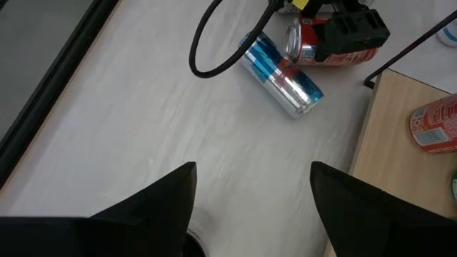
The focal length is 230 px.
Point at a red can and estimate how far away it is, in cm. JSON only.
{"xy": [433, 118], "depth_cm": 26.7}
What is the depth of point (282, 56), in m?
0.324
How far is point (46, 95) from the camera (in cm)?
31.2
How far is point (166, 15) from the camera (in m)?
0.368
